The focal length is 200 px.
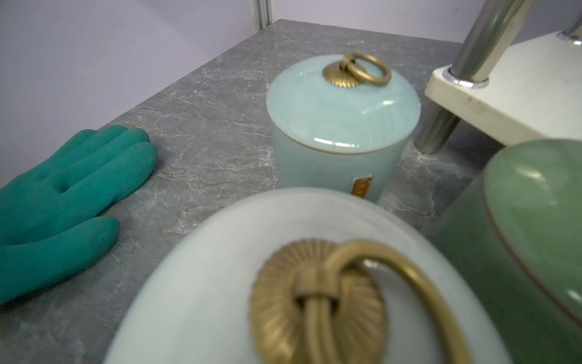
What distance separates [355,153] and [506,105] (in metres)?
0.126

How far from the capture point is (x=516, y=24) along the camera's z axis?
0.124 metres

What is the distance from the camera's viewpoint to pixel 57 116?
0.828 feet

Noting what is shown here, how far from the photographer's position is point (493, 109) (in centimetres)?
13.3

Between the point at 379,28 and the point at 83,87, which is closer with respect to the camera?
the point at 83,87

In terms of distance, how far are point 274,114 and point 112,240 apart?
14.6 cm

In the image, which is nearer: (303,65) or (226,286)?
(226,286)

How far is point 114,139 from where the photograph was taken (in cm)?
19.3

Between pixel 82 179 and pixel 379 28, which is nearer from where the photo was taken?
pixel 82 179

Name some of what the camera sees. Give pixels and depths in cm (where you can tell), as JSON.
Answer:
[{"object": "brass ring", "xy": [314, 331]}, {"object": "teal glove", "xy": [63, 195], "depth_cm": 15.7}, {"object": "chrome leg", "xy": [437, 132], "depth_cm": 18.2}]

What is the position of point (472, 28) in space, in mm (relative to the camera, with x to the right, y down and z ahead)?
(120, -95, 137)

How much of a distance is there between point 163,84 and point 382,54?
0.377 metres

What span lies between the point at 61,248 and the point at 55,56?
24.7 centimetres

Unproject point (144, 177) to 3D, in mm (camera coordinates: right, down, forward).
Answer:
(-133, -2, 183)

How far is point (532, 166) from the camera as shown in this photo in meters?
0.069

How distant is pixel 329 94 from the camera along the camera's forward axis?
0.095 metres

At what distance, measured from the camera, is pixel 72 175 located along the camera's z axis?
17.1 cm

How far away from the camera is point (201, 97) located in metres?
0.273
